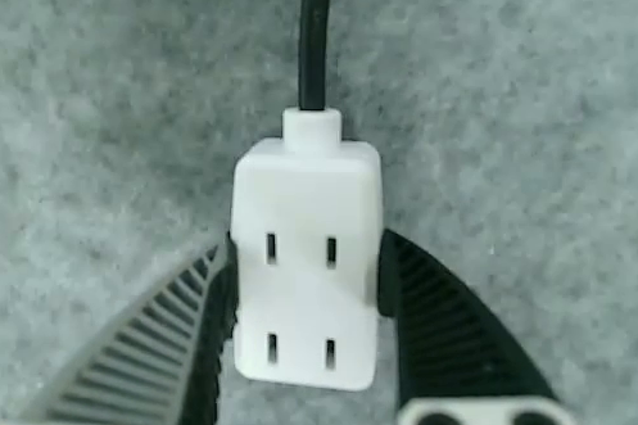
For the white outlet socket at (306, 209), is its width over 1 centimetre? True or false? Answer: true
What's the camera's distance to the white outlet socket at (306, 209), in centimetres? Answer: Its depth is about 10.9 centimetres.
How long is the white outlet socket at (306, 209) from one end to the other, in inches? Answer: 2.2 inches or so.
